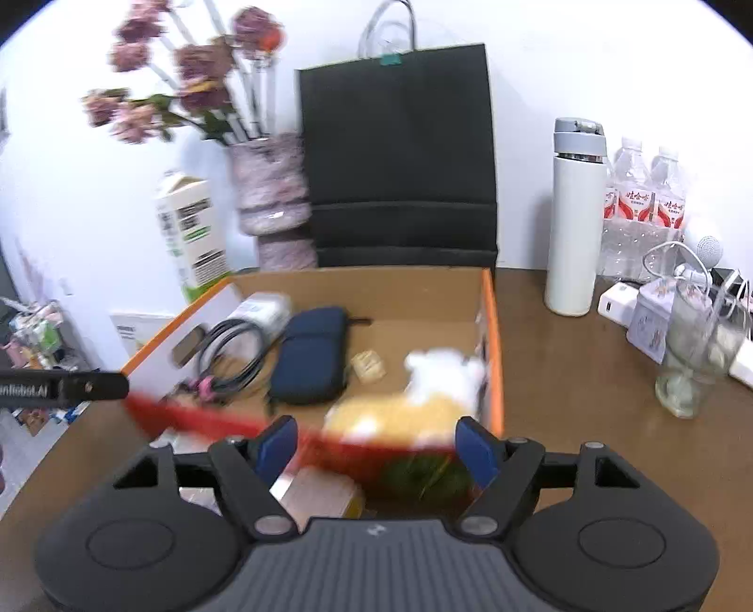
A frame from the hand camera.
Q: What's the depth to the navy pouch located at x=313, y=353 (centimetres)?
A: 32.0
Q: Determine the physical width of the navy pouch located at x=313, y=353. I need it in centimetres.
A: 6.7
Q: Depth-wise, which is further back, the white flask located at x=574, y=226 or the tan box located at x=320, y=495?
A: white flask
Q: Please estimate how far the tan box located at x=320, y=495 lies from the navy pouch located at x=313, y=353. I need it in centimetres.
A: 15.0
